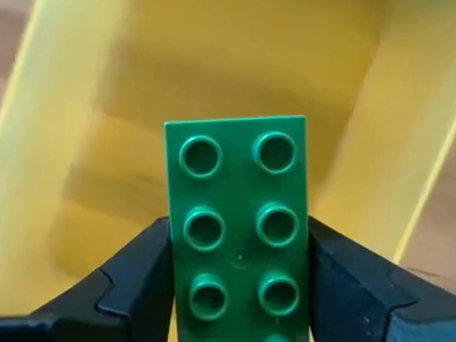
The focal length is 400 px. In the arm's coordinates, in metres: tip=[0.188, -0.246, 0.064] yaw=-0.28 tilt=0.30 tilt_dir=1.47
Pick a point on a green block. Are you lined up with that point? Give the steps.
Green block: pixel (235, 158)
Where the gripper would land: (237, 232)
Gap right in the picture ≈ -0.001 m
Gap up in the picture ≈ 0.022 m
Picture right, in the arm's axes = (cos(yaw), sin(yaw)) = (cos(-0.28), sin(-0.28)) = (0.961, -0.276)
Picture up, in the arm's axes = (-sin(yaw), cos(yaw)) = (0.276, 0.961)
Move = gap right * picture right + gap up * picture up = -0.001 * (0.961, -0.276) + 0.022 * (0.276, 0.961) = (0.005, 0.021) m
New position = tip + move = (0.188, -0.246) + (0.005, 0.021) = (0.193, -0.225) m
Length of the move = sqrt(0.005^2 + 0.021^2) = 0.022 m
Lined up (within 0.02 m)? 0.022 >= 0.02, so no
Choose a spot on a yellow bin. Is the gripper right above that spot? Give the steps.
Yellow bin: pixel (340, 33)
Where the gripper would land: (237, 232)
Gap right in the picture ≈ 0.048 m
Gap up in the picture ≈ 0.072 m
Picture right, in the arm's axes = (cos(yaw), sin(yaw)) = (cos(-0.28), sin(-0.28)) = (0.961, -0.276)
Picture up, in the arm's axes = (-sin(yaw), cos(yaw)) = (0.276, 0.961)
Move = gap right * picture right + gap up * picture up = 0.048 * (0.961, -0.276) + 0.072 * (0.276, 0.961) = (0.066, 0.056) m
New position = tip + move = (0.188, -0.246) + (0.066, 0.056) = (0.254, -0.190) m
Length of the move = sqrt(0.066^2 + 0.056^2) = 0.087 m
Lined up (within 0.02 m)? 0.087 >= 0.02, so no
